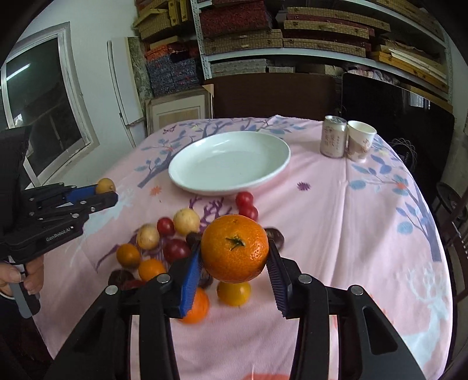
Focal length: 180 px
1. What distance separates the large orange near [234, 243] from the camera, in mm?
Approx. 98 mm.
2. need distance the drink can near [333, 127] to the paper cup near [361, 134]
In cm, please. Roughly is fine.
Approx. 7 cm.
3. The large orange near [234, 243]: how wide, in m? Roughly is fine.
Approx. 0.04 m.
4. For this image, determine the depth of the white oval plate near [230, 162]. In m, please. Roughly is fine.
Approx. 0.39 m.
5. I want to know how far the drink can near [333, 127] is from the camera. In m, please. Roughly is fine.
Approx. 0.33 m.
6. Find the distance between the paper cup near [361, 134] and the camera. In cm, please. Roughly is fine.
Approx. 30 cm.
